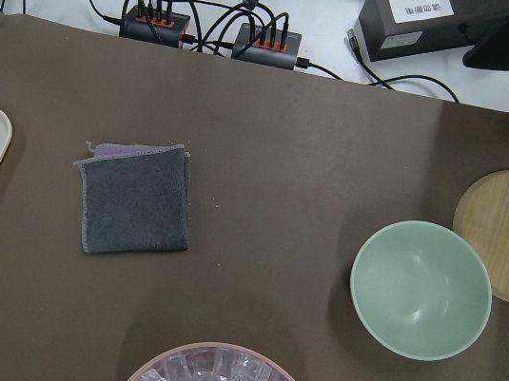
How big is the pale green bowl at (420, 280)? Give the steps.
Real size ≈ 13.2 cm
Edge pixels: (351, 290), (490, 290)
Apparent size = 490 - 351 = 139 px
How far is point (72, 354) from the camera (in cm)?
48.9
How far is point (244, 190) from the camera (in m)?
0.520
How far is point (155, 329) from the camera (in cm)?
49.0
